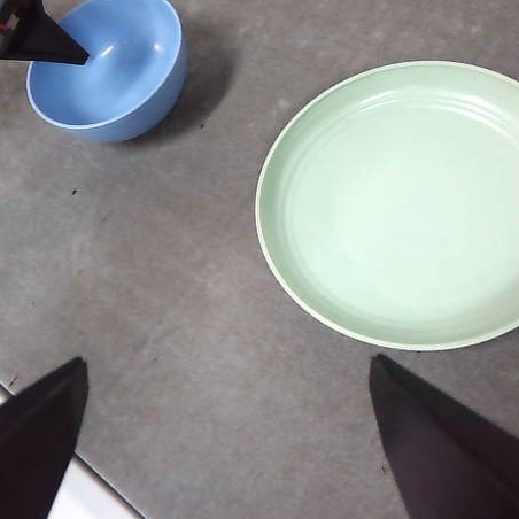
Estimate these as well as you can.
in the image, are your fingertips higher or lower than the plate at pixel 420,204 Lower.
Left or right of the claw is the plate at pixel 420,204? Right.
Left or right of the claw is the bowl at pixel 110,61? Left.
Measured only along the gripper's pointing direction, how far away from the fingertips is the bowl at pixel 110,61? About 393 mm.
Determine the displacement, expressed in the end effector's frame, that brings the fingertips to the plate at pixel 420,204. 127 mm to the right, then 25 mm down, then 226 mm forward.
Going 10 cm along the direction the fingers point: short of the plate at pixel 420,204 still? Yes.
